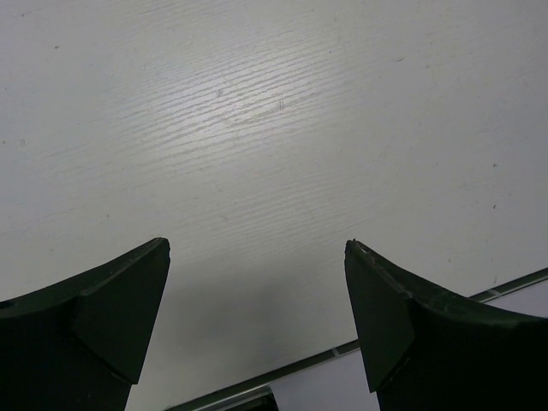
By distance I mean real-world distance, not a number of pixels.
the spot at pixel (77, 117) ↔ the spot at pixel (98, 91) distance: 2.6 centimeters
viewer distance to the spot at pixel (127, 376): 10.8 centimeters
the spot at pixel (530, 170) or the spot at pixel (377, 390) nearer camera: The spot at pixel (377, 390)
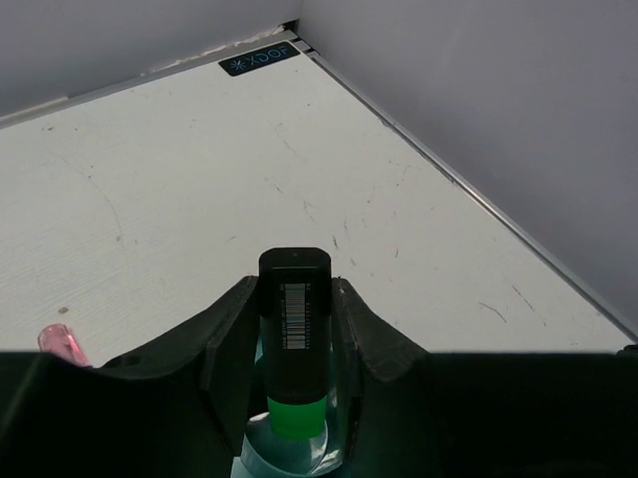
the spot at pixel (124, 159) ↔ the spot at pixel (306, 394) distance: 33.8 centimeters
viewer distance to the spot at pixel (395, 298): 37.0 centimeters
the spot at pixel (104, 167) or the spot at pixel (306, 394) nearer camera: The spot at pixel (306, 394)
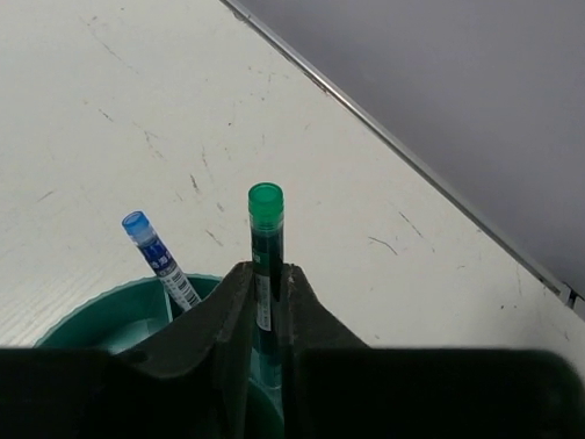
the spot at pixel (16, 102) ↔ the spot at pixel (115, 157) distance: 7.5 centimeters
viewer distance to the spot at pixel (511, 342): 38.0 centimeters
the spot at pixel (115, 157) or the spot at pixel (158, 50) nearer camera: The spot at pixel (115, 157)
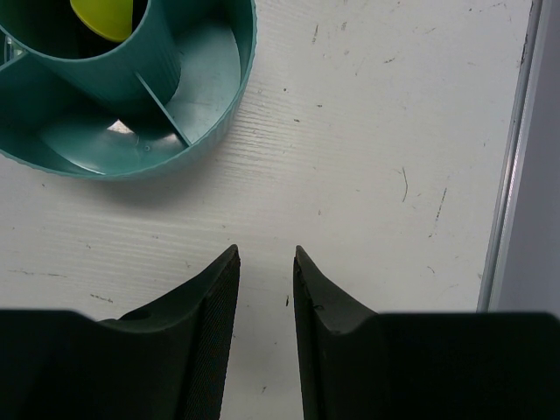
the spot at pixel (13, 63) ↔ the spot at pixel (275, 94) distance: 16.2 centimeters
viewer distance to the spot at pixel (486, 208): 30.0 centimeters
the spot at pixel (275, 94) or the spot at pixel (527, 110) nearer camera: The spot at pixel (275, 94)
